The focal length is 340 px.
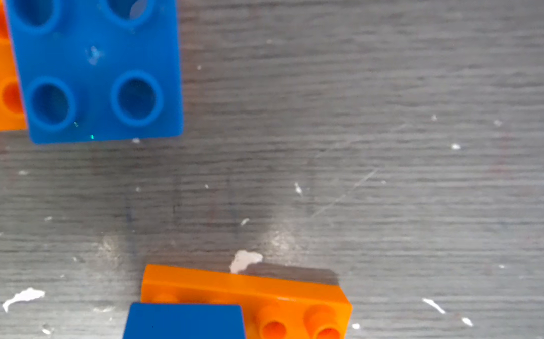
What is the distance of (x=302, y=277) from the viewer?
11.2cm

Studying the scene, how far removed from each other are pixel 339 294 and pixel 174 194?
0.058 metres

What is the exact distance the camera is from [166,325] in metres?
0.087

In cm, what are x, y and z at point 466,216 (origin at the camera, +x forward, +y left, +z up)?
(11.5, -5.5, -1.3)

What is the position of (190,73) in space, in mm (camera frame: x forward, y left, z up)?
(88, 22, 24)

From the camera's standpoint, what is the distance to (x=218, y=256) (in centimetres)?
10.5

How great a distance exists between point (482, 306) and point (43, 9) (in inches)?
5.73

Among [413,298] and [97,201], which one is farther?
[413,298]

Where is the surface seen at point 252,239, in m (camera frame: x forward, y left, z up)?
(0.105, 0.007, -0.020)

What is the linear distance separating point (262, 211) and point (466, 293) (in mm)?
71

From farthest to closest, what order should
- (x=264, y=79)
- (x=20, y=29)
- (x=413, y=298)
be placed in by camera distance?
(x=413, y=298) > (x=264, y=79) > (x=20, y=29)

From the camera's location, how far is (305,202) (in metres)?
0.105

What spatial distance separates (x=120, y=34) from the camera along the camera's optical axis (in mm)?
56

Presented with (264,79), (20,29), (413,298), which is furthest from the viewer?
(413,298)

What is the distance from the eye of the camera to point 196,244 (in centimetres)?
10.2

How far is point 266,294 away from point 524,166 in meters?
0.079

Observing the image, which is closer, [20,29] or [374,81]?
[20,29]

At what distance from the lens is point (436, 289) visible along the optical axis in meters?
0.121

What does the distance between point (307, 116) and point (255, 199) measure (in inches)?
1.04

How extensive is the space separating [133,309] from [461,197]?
99 millimetres

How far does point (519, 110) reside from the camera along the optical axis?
0.108 m

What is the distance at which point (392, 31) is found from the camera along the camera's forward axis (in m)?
0.095

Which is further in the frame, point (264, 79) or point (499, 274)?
point (499, 274)
